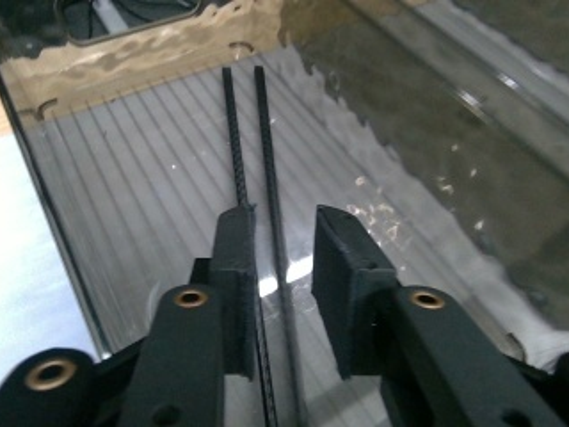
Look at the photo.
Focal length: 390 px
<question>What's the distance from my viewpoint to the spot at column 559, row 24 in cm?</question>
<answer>27.7</answer>
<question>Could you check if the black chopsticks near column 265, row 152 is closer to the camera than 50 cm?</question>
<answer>Yes.</answer>
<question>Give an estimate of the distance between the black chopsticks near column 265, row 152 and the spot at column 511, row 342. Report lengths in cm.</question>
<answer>15.2</answer>
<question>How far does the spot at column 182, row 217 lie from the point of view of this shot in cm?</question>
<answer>19.3</answer>
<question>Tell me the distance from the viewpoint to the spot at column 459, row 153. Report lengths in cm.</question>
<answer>16.7</answer>
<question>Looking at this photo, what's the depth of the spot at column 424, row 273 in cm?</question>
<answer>19.4</answer>
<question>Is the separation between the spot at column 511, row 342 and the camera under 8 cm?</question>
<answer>No.</answer>
